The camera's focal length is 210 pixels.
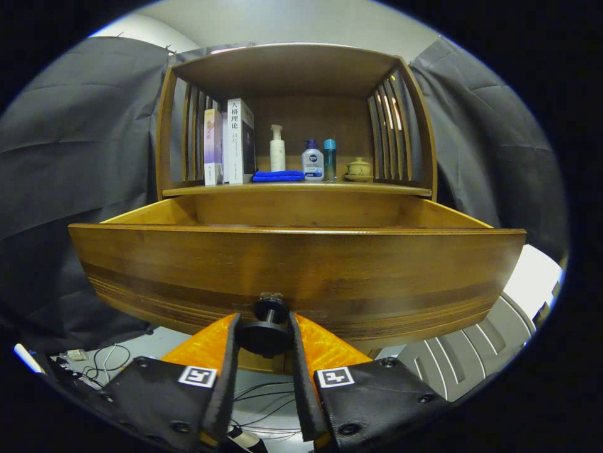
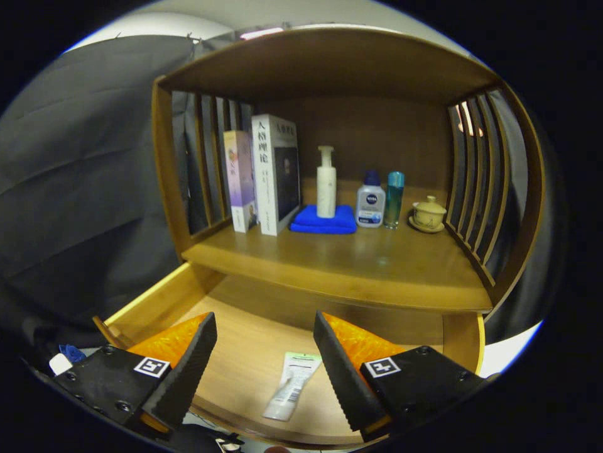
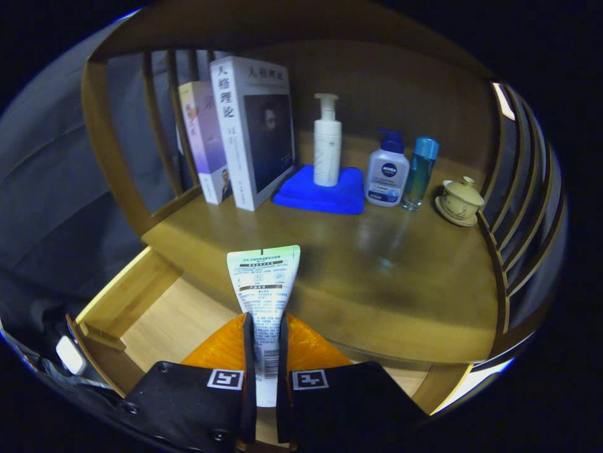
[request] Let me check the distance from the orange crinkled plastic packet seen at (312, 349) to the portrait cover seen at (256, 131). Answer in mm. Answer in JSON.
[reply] {"result_mm": 277}
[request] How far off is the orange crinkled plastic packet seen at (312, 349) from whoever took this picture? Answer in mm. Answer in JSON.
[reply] {"result_mm": 87}
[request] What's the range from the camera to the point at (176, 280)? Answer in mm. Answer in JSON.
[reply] {"result_mm": 313}
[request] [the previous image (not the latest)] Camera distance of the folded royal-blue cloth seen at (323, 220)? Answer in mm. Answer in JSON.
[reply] {"result_mm": 416}
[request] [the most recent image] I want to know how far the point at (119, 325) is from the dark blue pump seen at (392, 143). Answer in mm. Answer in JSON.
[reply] {"result_mm": 529}
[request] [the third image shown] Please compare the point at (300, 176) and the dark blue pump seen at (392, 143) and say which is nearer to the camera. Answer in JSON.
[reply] {"result": "dark blue pump seen at (392, 143)"}
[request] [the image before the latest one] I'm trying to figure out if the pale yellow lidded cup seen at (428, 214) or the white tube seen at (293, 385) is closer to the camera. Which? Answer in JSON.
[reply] {"result": "white tube"}
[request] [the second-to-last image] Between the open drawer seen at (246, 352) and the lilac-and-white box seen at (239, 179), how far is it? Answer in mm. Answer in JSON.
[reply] {"result_mm": 354}
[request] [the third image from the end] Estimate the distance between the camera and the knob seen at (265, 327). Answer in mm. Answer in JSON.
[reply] {"result_mm": 110}
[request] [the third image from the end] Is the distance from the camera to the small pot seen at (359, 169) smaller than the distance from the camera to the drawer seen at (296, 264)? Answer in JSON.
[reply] {"result": false}
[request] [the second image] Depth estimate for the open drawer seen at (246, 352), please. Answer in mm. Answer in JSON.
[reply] {"result_mm": 252}
